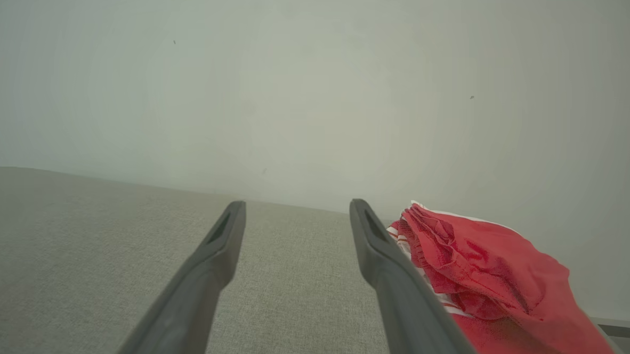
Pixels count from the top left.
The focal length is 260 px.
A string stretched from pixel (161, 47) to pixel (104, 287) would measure 49.3cm.
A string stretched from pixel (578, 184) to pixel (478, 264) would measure 49.4cm.
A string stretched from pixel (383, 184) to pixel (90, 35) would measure 69.7cm.
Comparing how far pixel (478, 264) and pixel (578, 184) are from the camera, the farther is pixel (578, 184).
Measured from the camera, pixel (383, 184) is 57.6cm away.
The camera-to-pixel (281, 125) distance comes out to 56.0cm.
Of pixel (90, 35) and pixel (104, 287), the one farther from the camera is pixel (90, 35).
